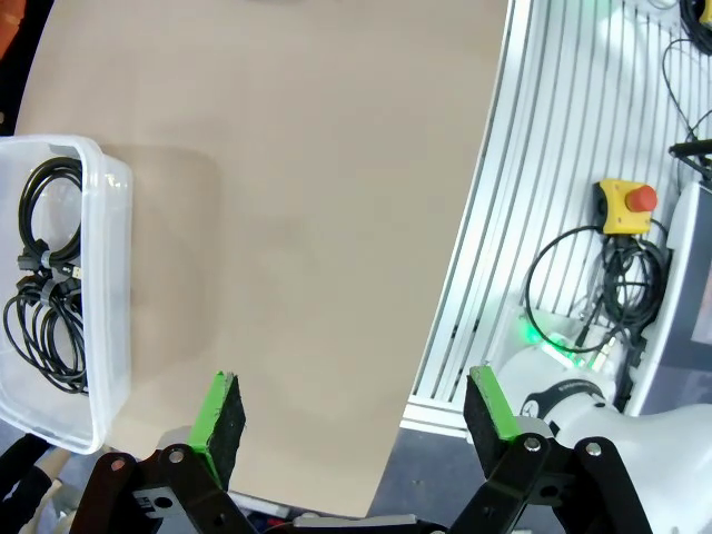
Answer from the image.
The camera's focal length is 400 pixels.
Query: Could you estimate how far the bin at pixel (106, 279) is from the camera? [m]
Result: 0.342
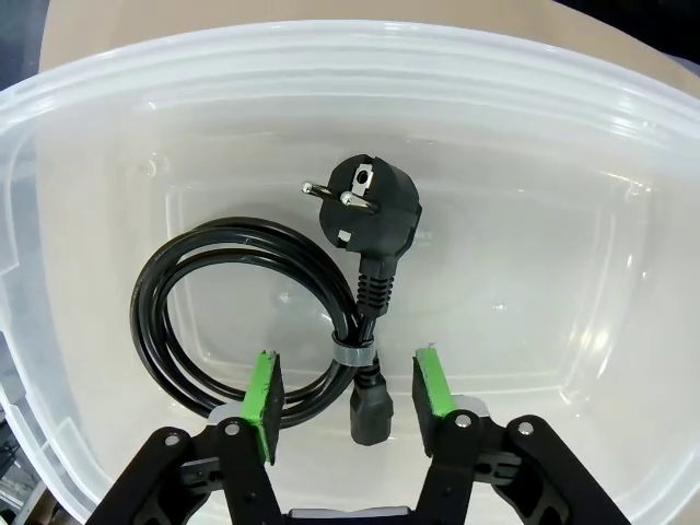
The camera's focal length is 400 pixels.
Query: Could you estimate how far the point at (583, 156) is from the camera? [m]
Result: 0.163
